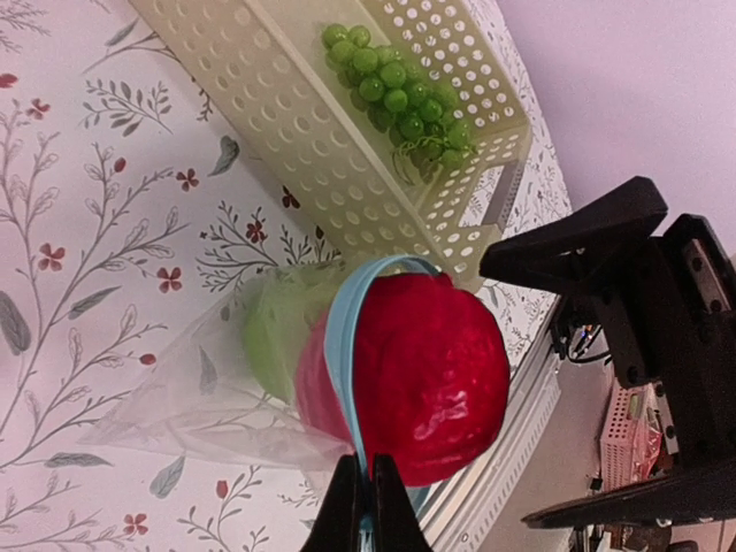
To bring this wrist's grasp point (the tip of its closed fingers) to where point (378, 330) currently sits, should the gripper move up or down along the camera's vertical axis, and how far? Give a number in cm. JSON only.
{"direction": "up", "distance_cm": 3.4}

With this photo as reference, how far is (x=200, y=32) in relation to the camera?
0.16 metres

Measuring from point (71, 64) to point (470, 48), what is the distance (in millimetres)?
295

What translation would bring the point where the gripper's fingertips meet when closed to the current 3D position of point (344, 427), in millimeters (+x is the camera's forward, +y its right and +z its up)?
(3, -6, 11)

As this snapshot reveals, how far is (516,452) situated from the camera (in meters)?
0.42

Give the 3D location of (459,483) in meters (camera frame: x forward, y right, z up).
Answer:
(0.334, 0.092, -0.206)

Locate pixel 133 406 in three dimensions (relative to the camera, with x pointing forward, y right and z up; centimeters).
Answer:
(16.3, -11.3, -6.7)

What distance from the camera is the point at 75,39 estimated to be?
5.75 inches

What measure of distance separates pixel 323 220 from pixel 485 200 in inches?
4.76

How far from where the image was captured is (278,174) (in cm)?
22.5

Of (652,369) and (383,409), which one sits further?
(652,369)

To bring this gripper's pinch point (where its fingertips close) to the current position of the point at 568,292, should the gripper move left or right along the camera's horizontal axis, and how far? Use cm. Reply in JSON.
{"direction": "right", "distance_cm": 9.5}

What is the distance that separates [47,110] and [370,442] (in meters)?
0.21

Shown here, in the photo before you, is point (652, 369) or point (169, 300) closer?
point (652, 369)

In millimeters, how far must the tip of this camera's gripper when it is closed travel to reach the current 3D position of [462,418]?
31

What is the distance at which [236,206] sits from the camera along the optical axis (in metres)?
0.21

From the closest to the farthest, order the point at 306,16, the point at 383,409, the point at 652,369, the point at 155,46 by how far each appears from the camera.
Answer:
the point at 383,409
the point at 652,369
the point at 155,46
the point at 306,16

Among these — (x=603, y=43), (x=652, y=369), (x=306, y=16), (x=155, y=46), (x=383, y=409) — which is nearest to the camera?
(x=383, y=409)

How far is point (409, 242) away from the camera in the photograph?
0.678ft

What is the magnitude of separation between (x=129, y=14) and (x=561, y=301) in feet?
1.96

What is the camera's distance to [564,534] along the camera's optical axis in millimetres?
564

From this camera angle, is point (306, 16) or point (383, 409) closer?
point (383, 409)

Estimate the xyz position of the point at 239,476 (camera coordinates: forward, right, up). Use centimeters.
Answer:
(19.5, -7.1, -11.7)

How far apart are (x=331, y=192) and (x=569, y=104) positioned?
0.60 m

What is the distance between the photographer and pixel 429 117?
0.29 metres

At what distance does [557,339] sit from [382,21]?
1.503 feet

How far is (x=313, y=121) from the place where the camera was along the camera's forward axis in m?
0.17
